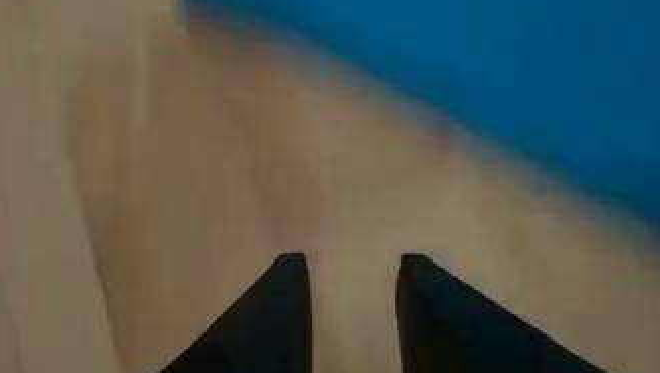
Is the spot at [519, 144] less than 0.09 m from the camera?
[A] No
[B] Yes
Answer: [A]
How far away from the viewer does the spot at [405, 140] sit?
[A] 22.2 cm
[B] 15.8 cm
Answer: [B]
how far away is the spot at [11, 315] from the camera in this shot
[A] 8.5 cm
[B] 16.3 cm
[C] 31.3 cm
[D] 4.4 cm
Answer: [B]
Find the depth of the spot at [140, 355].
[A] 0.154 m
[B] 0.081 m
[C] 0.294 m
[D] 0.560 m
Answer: [A]
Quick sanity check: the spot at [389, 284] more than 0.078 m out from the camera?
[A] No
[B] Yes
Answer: [B]
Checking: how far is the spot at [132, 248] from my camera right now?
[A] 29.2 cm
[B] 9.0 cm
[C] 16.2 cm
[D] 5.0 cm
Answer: [C]
